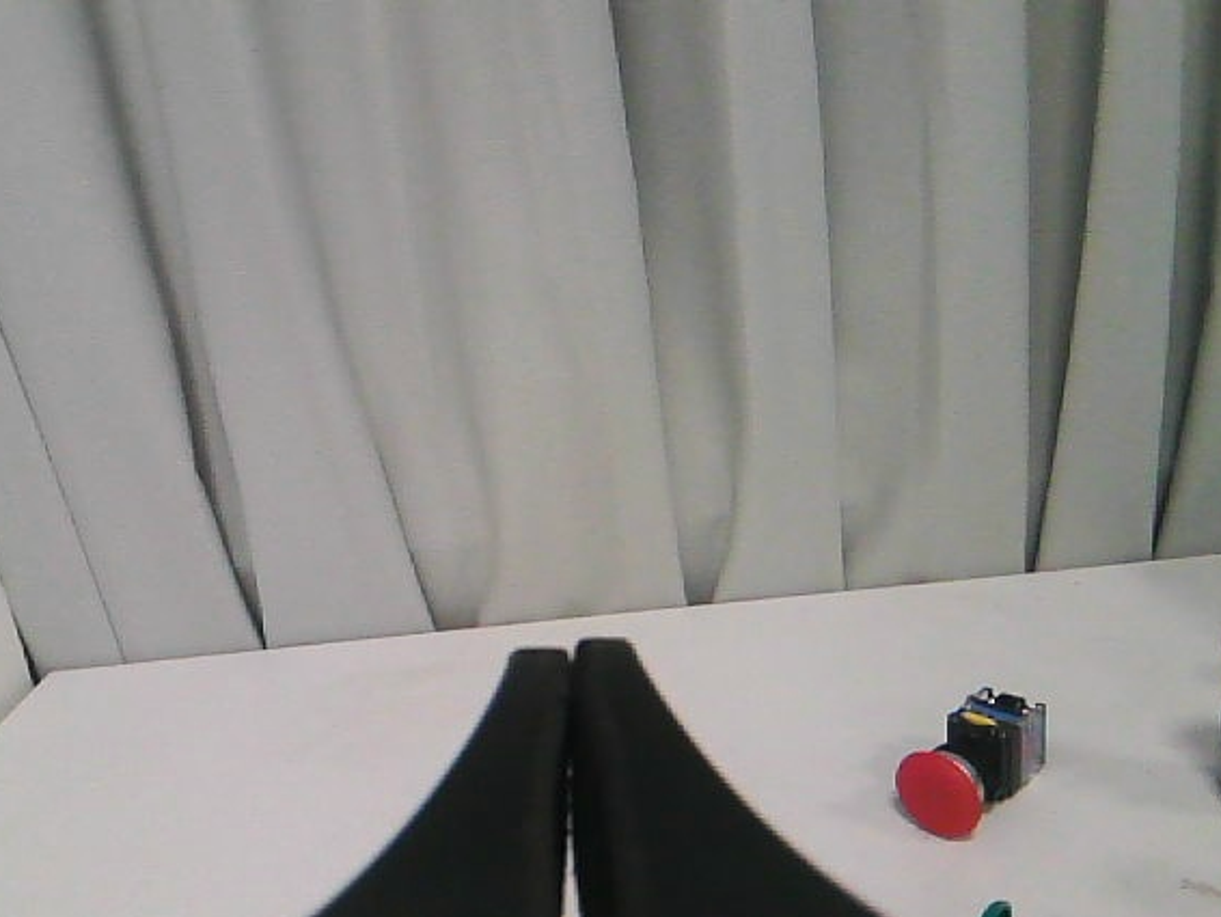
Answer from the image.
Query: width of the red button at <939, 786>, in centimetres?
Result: The red button at <939, 786> has a width of 3.5 cm.
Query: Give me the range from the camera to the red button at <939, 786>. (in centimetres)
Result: From where the picture was taken, the red button at <939, 786> is about 44.8 cm away.
